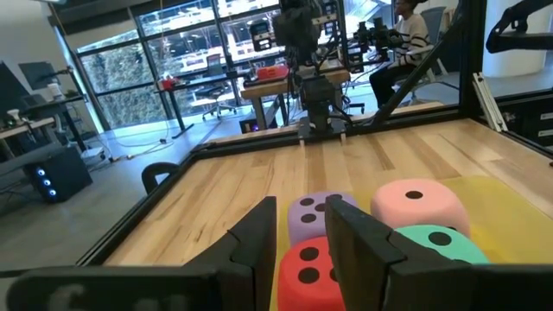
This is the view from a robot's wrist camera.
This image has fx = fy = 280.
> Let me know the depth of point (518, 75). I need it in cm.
~367.4 centimetres.
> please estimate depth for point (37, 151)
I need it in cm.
~313.9 centimetres.
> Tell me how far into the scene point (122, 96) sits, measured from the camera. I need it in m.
~4.944 metres.
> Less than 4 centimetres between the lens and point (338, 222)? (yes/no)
No.
